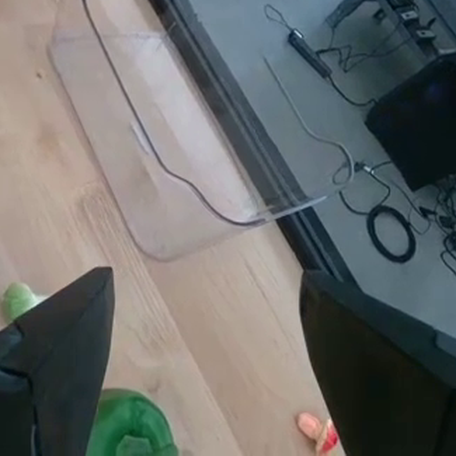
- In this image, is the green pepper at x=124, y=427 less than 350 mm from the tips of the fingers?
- Yes.
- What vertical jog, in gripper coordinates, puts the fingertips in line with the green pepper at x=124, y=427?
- Down by 134 mm.
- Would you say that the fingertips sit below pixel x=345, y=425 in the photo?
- No.
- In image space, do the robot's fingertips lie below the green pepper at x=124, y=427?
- No.
